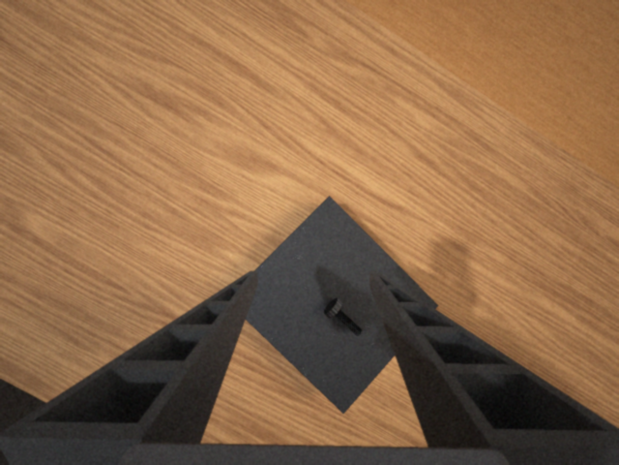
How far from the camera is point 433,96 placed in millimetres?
299

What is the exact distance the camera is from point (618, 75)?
1.370m

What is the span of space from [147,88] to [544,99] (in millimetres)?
1925

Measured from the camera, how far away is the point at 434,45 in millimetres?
1272

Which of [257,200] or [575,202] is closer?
[257,200]

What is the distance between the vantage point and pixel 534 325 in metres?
0.298

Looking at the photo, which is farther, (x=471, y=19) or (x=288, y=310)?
(x=471, y=19)

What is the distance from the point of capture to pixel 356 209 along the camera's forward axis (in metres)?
0.283

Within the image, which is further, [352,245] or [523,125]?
[523,125]

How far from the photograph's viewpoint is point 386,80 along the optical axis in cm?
29.4

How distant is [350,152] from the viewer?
286mm

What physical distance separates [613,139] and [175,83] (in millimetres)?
2217

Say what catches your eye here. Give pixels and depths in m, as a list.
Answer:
- box (309, 287): 0.229 m
- bolt (335, 309): 0.212 m

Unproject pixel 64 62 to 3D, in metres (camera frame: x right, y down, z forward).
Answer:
(-0.272, -0.188, 0.260)

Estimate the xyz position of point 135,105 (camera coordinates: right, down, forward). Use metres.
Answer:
(-0.196, -0.144, 0.265)

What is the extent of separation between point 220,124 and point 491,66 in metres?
1.708

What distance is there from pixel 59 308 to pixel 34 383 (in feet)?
0.258

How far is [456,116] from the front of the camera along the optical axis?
300 millimetres
